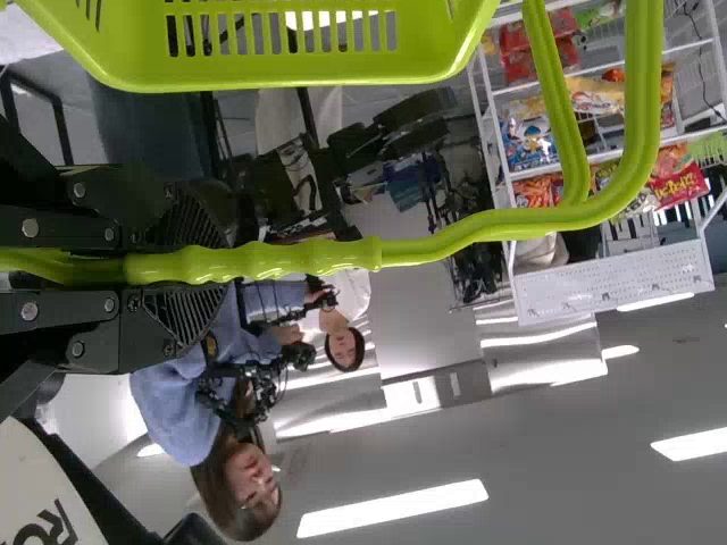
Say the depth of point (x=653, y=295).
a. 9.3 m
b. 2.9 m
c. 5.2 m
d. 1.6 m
d
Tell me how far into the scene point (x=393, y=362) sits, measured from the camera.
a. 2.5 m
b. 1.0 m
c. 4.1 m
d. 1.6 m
c
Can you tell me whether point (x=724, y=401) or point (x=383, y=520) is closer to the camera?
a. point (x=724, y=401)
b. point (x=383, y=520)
b
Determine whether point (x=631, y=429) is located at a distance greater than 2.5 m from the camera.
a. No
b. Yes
b
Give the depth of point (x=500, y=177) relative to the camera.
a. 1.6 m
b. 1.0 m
a
